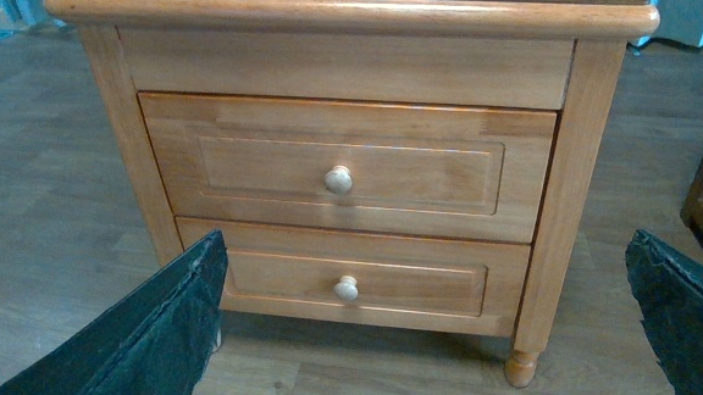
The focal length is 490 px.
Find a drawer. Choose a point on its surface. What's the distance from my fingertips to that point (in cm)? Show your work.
Where the fingertips would meet: pixel (416, 241), depth ~ 10.0 cm
Drawer: pixel (432, 170), depth ~ 44.3 cm
Ahead = object depth - fingertip depth = 44.3 - 10.0 = 34.3 cm
Right of the fingertips ~ 4.2 cm
Down from the fingertips ~ 1.2 cm
Distance = sqrt(ahead**2 + right**2 + down**2) = sqrt(34.3**2 + 4.2**2 + 1.2**2) = 34.6 cm
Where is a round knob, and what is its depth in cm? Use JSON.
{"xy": [337, 178], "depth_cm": 45.0}
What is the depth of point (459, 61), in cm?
38.6
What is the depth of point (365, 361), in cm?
65.4
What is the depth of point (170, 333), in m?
0.079
